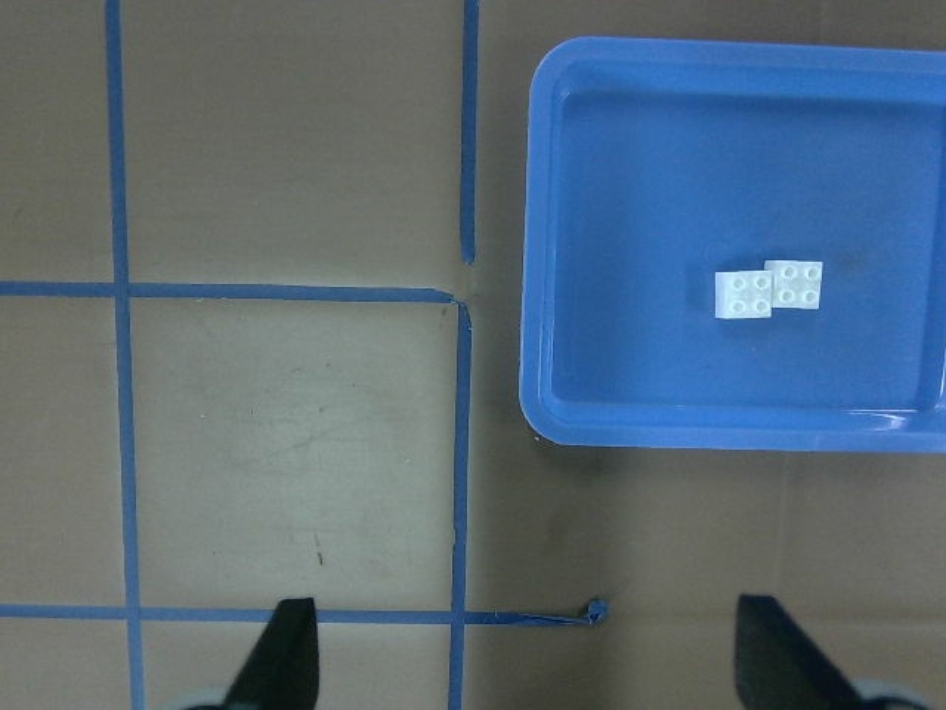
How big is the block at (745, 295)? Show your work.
Physical size ~ 3.6 cm
Edges: (716, 295), (770, 295)
Size in pixels = 770 - 716 = 54 px
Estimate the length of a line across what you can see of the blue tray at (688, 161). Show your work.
Physical size ~ 26.3 cm
Edges: (732, 448), (741, 44)
Size in pixels = sqrt((741 - 732)**2 + (448 - 44)**2) = 404 px
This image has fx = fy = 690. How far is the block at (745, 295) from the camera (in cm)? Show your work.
Depth = focal length * physical size / size in pixels = 690 * 3.6 / 54 = 46.0 cm
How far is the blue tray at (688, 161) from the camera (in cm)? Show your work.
Depth = focal length * physical size / size in pixels = 690 * 26.3 / 404 = 44.9 cm
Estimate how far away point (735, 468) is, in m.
0.500
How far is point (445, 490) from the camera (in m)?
0.498
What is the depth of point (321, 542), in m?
0.501
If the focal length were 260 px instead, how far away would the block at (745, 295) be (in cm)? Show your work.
Depth = focal length * physical size / size in pixels = 260 * 3.6 / 54 = 17.3 cm
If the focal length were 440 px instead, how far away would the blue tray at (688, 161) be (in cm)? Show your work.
Depth = focal length * physical size / size in pixels = 440 * 26.3 / 404 = 28.6 cm
